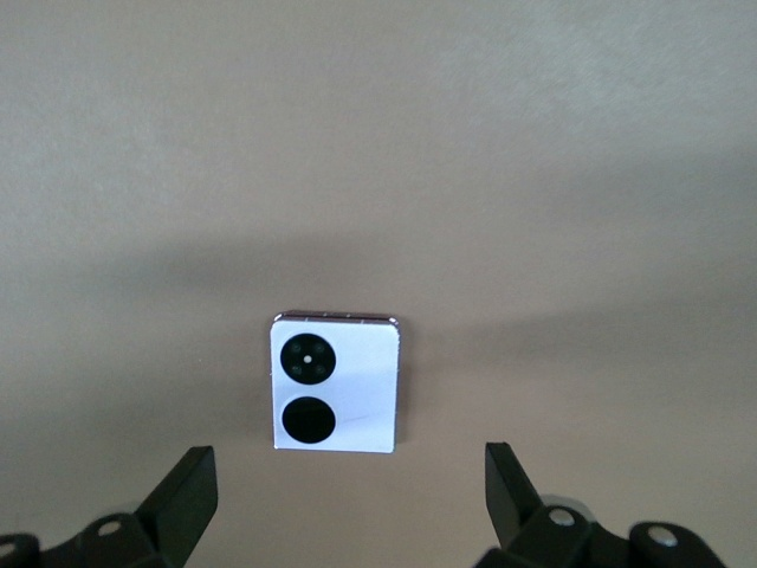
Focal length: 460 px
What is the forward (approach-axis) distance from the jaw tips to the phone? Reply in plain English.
9.2 cm or so.

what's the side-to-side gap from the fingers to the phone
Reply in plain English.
Maybe 1.4 cm left.

